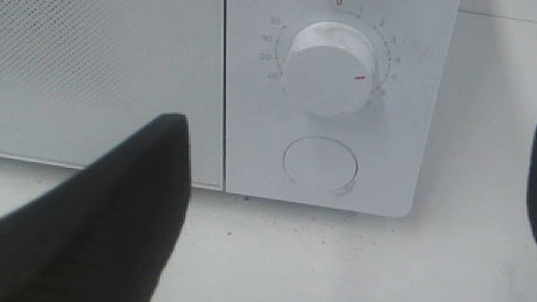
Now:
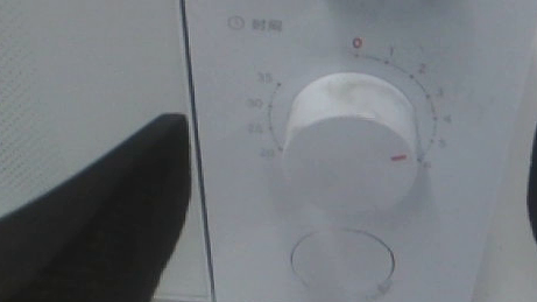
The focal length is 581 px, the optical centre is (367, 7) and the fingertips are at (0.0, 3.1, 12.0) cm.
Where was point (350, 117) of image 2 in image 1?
[329, 47]
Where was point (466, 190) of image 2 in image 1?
[410, 113]
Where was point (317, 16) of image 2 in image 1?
out of view
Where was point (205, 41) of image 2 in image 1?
out of view
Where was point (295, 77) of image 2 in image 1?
[295, 22]
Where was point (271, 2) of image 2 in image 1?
out of view
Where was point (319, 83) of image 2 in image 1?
[312, 27]
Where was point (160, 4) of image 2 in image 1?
out of view
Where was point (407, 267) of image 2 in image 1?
[366, 171]
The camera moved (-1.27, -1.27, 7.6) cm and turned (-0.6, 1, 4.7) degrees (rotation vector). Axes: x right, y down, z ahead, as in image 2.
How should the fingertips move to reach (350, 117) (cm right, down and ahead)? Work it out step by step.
In image 1: (329, 47)
Lens distortion: small
With the camera's turn undone = (329, 47) rotated by (0.6, -1, -4.7) degrees = (322, 44)
Shift in y = 44 - 117 = -73 px
Pixels from centre = 44 - 7 = 37 px
Depth = (focal length · move down - pixels from centre · move ahead) / shift = (581 · (-1.27) - 37 · 7.6) / (-73) = (-737.87 - 281.2) / (-73) = -1019.07 / (-73) = 14.0 cm
Right of the camera = (x - centre x) · depth / focal length = (350 - 367) · 14.0 / 581 = -0.4 cm
Down from the camera = (y - centre y) · depth / focal length = (117 - 7) · 14.0 / 581 = 2.7 cm
From the fingertips = (right, down, depth) - fingertips = (-0.4, 2.7, 14.0) - (0.0, 3.1, 12.0) = (-0.4, -0.4, 2.0) cm
Is that point where the fingertips would close? no
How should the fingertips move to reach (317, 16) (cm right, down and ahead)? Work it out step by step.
In image 1: out of view, so can't triangulate
Estimated depth ≈ 14.8 cm
Right of the camera = (x - centre x) · depth / focal length = (317 - 367) · 14.8 / 581 = -1.3 cm
Down from the camera = (y - centre y) · depth / focal length = (16 - 7) · 14.8 / 581 = 0.2 cm
From the fingertips = (right, down, depth) - fingertips = (-1.3, 0.2, 14.8) - (0.0, 3.1, 12.0) = (-1.3, -2.9, 2.8) cm
Is that point where the fingertips would close? no
